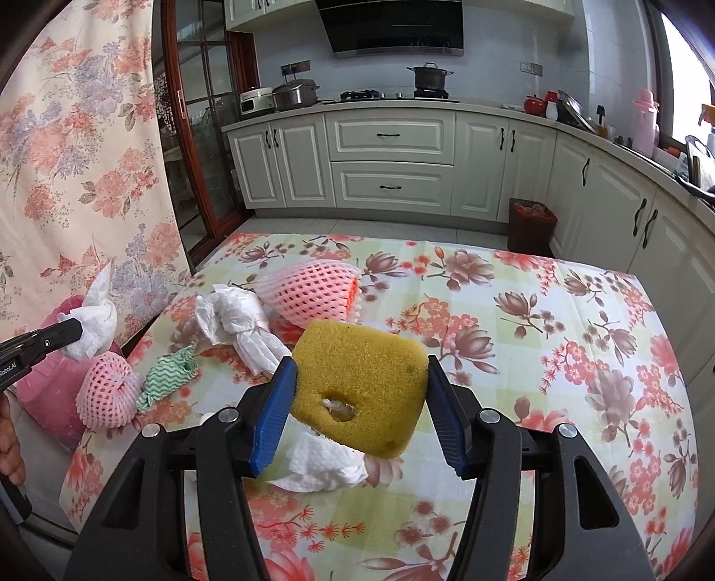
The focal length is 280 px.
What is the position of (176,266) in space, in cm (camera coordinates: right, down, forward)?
(-52.9, -8.4, 66.6)

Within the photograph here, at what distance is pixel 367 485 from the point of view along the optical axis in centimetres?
18.2

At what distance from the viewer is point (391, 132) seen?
4.402ft

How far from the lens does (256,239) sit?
0.49 m

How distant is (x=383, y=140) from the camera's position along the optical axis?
4.554ft

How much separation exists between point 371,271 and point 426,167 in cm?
130.8

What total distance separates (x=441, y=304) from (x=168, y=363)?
32.9 cm

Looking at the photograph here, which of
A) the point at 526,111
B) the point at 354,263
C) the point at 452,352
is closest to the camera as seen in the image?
the point at 452,352

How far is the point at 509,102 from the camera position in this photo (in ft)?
4.44

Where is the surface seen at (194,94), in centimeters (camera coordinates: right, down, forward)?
(-119.0, -145.3, 131.6)

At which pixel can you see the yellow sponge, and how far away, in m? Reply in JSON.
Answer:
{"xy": [357, 384], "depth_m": 0.109}

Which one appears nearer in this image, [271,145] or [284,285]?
[284,285]

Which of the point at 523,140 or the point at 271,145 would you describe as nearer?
the point at 523,140

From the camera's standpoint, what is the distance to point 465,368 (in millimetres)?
255

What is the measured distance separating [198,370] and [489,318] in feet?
1.15

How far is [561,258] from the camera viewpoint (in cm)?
112.1

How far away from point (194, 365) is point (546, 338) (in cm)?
40.6

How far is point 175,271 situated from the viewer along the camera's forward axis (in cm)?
66.6
